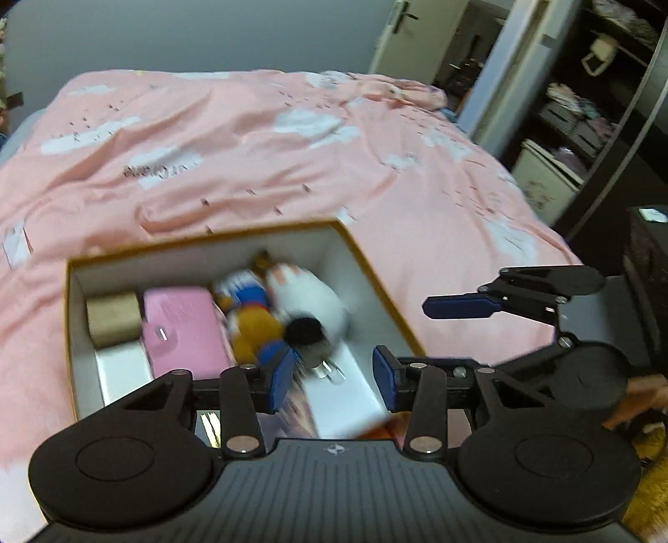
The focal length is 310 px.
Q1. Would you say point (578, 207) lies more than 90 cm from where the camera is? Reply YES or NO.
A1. YES

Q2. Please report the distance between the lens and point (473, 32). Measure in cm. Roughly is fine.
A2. 314

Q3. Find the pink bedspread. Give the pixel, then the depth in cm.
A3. (259, 150), 53 cm

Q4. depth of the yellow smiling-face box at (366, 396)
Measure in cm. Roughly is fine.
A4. no yellow smiling-face box in this image

